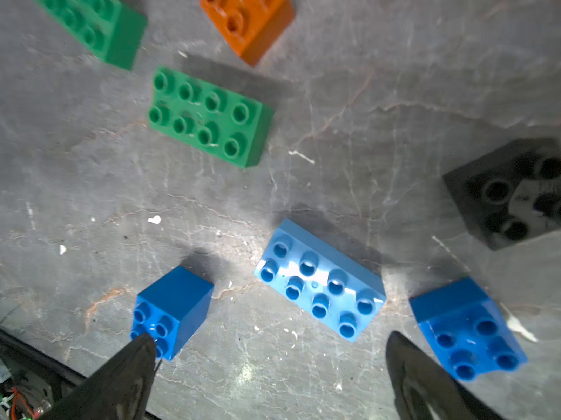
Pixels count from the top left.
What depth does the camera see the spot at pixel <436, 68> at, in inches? around 4.2 in
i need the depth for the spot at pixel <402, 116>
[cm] around 11.5 cm
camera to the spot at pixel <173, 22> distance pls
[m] around 0.135 m
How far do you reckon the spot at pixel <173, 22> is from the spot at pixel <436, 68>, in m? around 0.142 m
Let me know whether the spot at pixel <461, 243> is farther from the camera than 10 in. nope
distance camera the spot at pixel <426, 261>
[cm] around 12.6 cm
